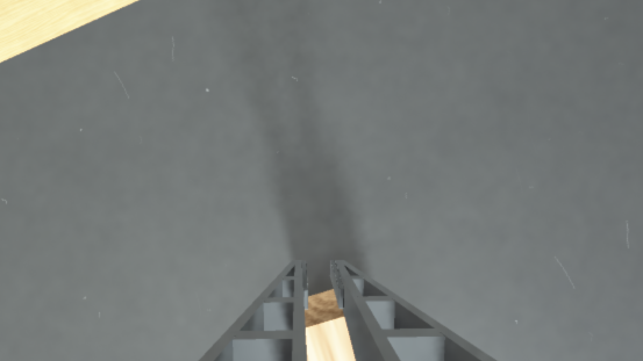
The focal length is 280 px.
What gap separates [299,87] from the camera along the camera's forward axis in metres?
0.17

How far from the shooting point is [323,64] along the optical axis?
0.17 metres

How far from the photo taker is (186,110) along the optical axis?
16.9cm

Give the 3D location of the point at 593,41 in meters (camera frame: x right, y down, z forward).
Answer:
(0.154, -0.080, 0.174)

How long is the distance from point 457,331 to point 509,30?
17.7cm

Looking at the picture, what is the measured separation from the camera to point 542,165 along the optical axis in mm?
172

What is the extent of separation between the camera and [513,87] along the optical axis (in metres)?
0.17

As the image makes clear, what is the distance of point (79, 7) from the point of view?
83.9cm

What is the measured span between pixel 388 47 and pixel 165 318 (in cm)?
21.4

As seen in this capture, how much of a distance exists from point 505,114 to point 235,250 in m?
0.18

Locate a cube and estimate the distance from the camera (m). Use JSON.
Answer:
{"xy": [329, 346], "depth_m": 0.129}

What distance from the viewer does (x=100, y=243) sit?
0.546 feet

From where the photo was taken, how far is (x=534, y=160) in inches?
6.76

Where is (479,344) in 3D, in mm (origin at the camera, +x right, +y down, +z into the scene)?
(89, 94, 168)

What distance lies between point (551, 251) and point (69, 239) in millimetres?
290
